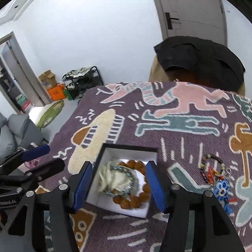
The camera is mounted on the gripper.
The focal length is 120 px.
- Which has the larger depth value, the patterned purple blanket at column 184, row 120 or pixel column 124, row 227?
- The patterned purple blanket at column 184, row 120.
- Which has the larger depth value, the white cloth at column 115, row 179 or the box at column 141, row 209?
- The white cloth.
- Which has the larger depth value, pixel column 134, row 229 or pixel column 29, row 99?
- Pixel column 29, row 99.
- Which has the larger depth value, pixel column 61, row 47 or pixel column 208, row 155?
- Pixel column 61, row 47.
